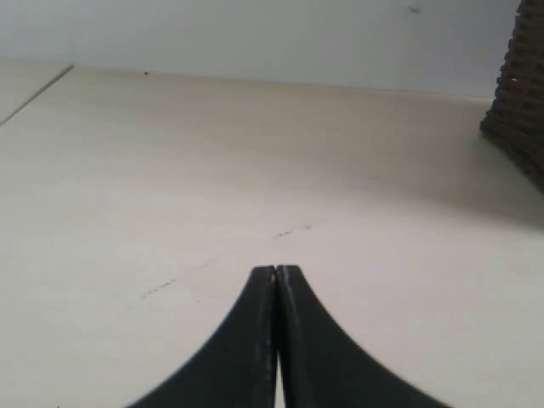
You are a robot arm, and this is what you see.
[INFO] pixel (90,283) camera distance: 12.8 inches
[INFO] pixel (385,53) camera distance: 24.6 inches
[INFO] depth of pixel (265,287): 3.9 inches
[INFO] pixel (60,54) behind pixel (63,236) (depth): 11.8 inches
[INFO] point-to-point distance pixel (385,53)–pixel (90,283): 20.0 inches
